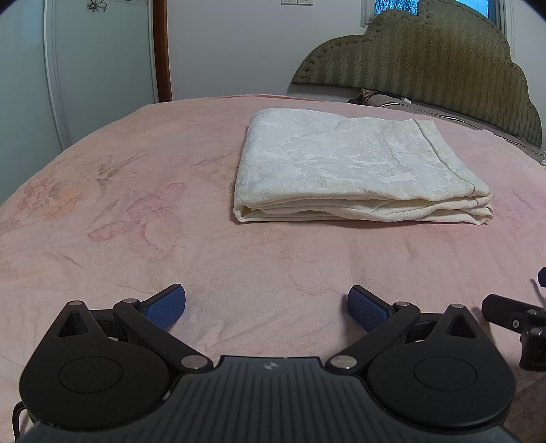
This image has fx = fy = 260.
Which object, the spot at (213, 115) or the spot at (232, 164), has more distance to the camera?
the spot at (213, 115)
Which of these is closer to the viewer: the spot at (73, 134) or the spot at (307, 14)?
the spot at (73, 134)
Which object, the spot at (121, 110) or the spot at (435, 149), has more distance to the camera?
the spot at (121, 110)
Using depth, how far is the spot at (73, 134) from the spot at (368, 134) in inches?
approx. 39.2 inches
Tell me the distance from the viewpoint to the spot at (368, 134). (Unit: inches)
approx. 12.8 inches
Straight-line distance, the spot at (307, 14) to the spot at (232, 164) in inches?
approx. 56.1 inches
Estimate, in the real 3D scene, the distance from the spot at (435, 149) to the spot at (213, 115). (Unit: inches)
approx. 15.3 inches
